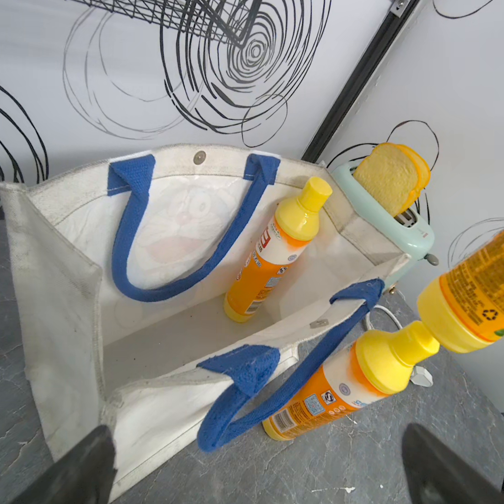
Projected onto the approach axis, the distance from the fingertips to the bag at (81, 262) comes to 7.9 cm.
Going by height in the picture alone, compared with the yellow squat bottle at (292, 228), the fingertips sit lower.
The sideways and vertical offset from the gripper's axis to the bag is 9.0 cm to the left and 1.6 cm up.
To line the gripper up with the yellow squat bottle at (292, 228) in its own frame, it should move 3.8 cm to the right and 3.3 cm down.
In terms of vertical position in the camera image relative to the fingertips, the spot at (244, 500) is further down.
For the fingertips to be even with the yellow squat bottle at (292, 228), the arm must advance 25.1 cm.
